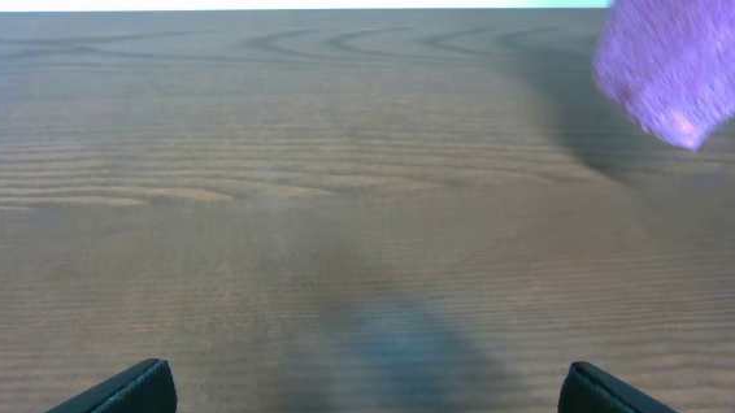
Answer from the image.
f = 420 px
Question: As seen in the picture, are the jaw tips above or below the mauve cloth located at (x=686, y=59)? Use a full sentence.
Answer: The jaw tips appear below the mauve cloth located at (x=686, y=59) in the picture.

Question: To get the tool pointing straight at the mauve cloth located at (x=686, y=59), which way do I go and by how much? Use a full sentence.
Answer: In the wrist camera view, aligning the jaws with the mauve cloth located at (x=686, y=59) takes a move of 19.2cm right and 5.7cm up.

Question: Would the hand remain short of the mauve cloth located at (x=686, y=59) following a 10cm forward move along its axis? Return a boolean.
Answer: true

